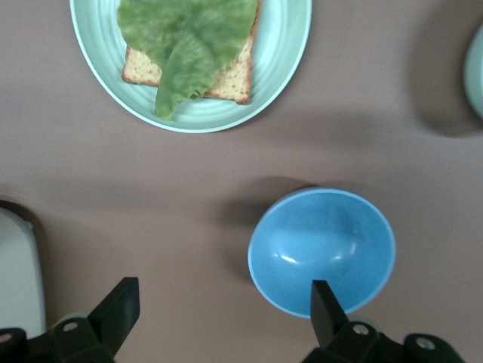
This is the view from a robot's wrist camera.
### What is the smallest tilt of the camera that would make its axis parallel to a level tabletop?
74°

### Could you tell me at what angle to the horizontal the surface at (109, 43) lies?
26°

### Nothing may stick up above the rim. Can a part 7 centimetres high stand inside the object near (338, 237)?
Nope

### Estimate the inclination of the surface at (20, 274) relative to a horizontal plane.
88°

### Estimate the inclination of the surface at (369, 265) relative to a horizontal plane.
68°

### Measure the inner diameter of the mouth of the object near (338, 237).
13 centimetres

